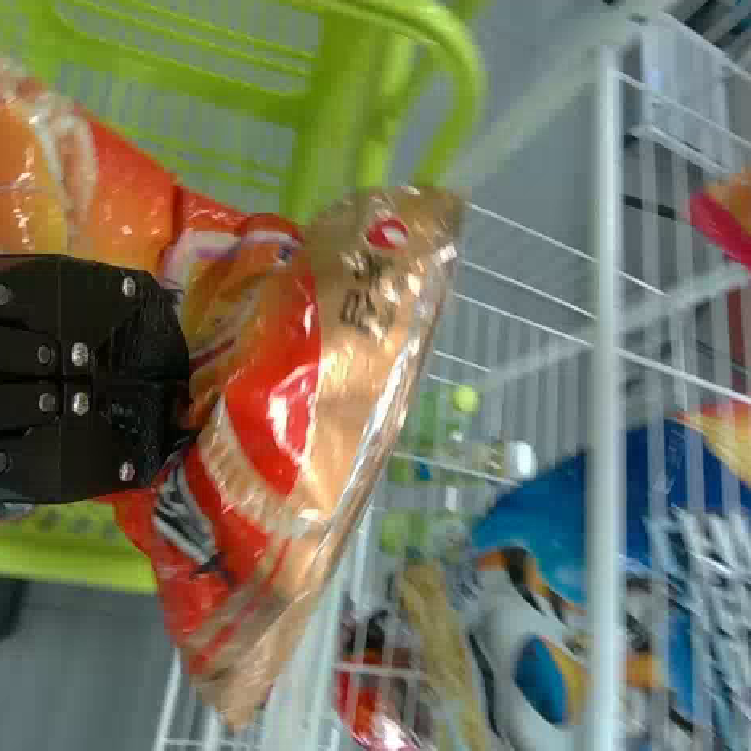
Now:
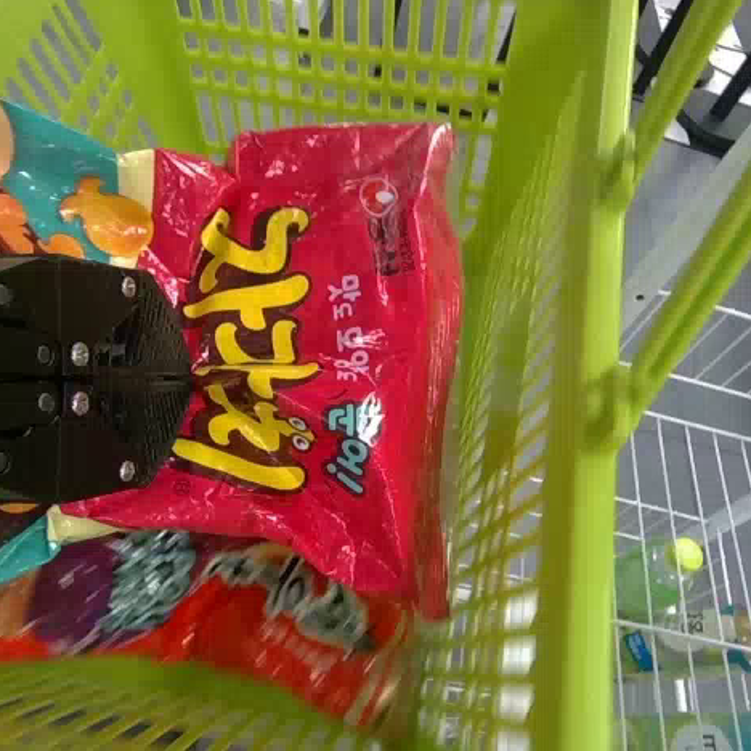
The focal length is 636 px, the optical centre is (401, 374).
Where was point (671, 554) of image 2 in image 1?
[456, 397]
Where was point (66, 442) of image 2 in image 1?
on the gripper
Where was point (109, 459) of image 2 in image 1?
on the gripper
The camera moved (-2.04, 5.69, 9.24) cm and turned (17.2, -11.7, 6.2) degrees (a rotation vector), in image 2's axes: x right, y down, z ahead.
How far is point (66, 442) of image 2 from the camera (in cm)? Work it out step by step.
Same point in image 1: it moves with the camera, so can't triangulate
Estimated depth ≈ 12.5 cm
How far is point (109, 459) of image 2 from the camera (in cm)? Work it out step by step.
Same point in image 1: it moves with the camera, so can't triangulate
Estimated depth ≈ 14.0 cm
